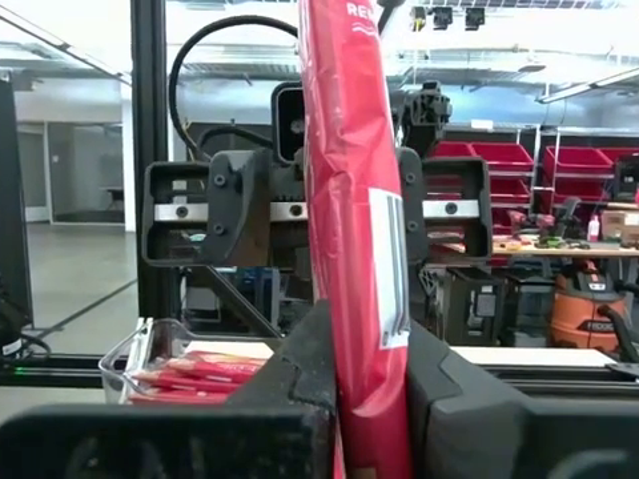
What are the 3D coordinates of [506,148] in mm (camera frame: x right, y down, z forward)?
(1622, -794, 3804)

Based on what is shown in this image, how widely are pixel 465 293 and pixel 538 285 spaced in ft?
1.458

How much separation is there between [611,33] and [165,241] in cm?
483.1

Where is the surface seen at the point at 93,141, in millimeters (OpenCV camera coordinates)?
(-2345, -1016, 4343)

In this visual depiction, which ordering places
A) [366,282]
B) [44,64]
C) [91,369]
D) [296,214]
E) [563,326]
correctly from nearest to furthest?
[366,282]
[296,214]
[91,369]
[563,326]
[44,64]

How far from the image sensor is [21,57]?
4065mm

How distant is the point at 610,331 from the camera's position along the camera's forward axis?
253.3 cm

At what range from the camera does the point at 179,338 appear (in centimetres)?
57.6

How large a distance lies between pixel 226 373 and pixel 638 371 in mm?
599

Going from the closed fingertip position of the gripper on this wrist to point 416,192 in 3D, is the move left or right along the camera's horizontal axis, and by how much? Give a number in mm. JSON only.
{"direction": "right", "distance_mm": 42}

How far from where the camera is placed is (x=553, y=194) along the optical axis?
374.7cm

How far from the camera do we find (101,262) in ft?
13.477

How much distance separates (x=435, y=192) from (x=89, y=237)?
16.406 ft

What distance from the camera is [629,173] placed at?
3.610 metres

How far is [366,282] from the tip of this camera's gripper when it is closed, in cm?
3.7

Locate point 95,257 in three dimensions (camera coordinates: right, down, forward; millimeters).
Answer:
(-2252, 180, 4197)

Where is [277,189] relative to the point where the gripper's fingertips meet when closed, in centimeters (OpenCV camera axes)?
(-2.8, -4.5, 11.8)

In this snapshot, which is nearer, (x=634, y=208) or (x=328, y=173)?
(x=328, y=173)

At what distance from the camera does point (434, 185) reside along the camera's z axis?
0.240m

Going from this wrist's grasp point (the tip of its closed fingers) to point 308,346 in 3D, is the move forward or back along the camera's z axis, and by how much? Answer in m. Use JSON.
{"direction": "back", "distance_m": 0.033}

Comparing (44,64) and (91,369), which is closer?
(91,369)

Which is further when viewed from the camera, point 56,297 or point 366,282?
point 56,297

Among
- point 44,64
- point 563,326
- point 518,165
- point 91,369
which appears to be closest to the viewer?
point 91,369

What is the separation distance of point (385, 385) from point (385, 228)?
0.027 metres

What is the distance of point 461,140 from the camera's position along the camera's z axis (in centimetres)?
410.7

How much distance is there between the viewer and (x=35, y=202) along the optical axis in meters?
4.229

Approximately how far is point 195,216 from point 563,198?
416.9 centimetres
